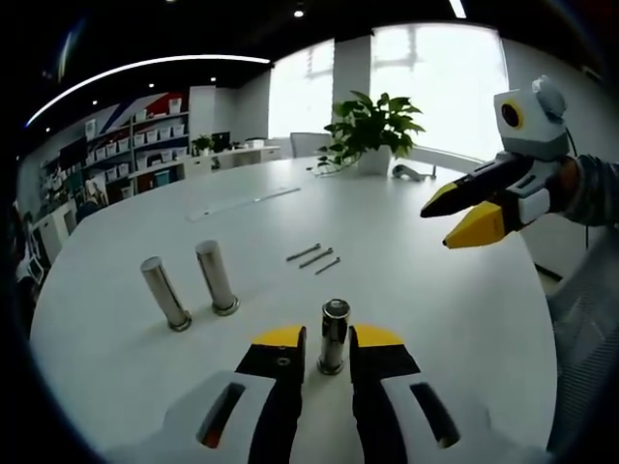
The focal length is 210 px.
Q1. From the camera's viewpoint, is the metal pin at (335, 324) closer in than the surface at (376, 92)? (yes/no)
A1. yes

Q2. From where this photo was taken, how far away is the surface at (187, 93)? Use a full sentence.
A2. From the viewpoint of this photo, the surface at (187, 93) is 318.6cm away.

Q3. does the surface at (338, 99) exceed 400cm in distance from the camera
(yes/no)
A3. no

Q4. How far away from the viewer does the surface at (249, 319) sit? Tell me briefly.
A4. The camera is separated from the surface at (249, 319) by 15.5cm.

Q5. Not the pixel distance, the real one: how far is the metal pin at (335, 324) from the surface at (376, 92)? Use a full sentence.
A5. The actual distance between the metal pin at (335, 324) and the surface at (376, 92) is close to 292.2cm.

